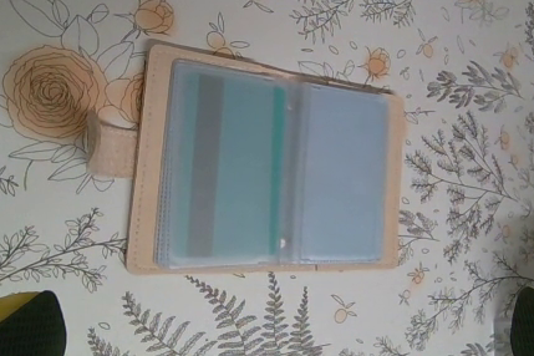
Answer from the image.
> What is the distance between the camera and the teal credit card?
238 mm.
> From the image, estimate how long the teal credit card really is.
94 mm.
